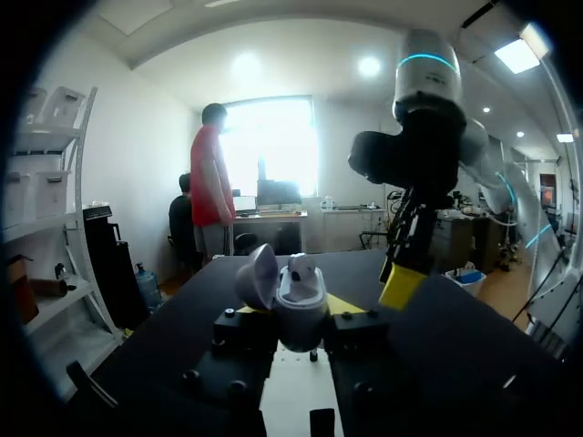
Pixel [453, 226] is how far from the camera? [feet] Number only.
4.2

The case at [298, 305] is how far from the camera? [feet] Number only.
0.3

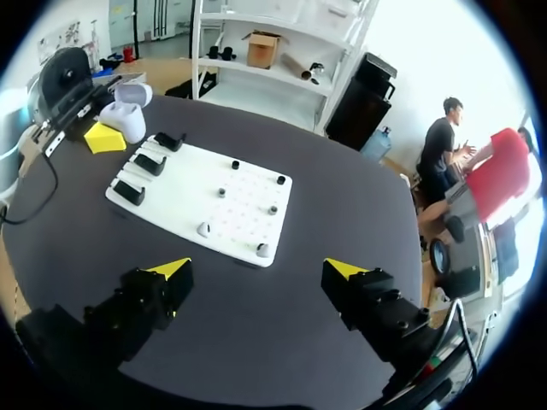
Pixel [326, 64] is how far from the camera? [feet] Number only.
4.0

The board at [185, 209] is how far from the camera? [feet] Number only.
0.8

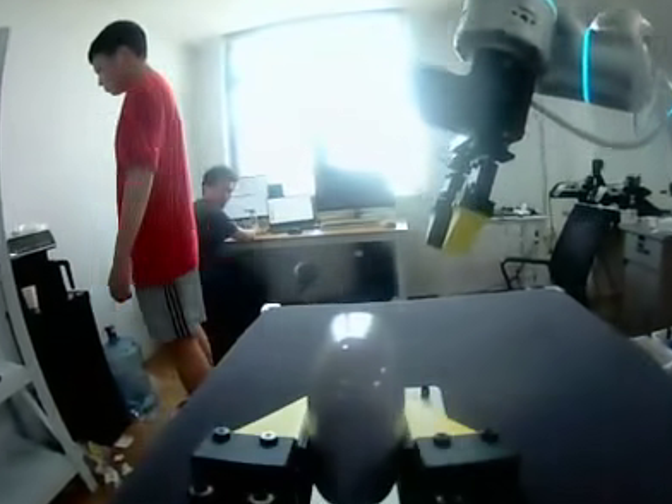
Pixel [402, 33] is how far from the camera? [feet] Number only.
8.5

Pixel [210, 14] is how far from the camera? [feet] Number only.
7.8

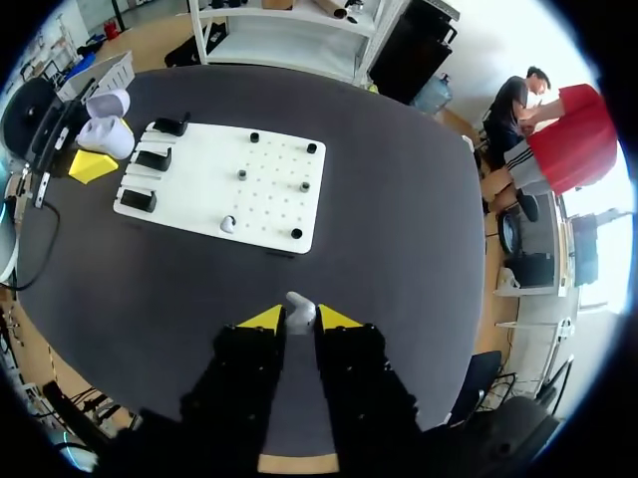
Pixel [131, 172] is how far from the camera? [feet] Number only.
0.7

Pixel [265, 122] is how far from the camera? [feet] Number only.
0.9

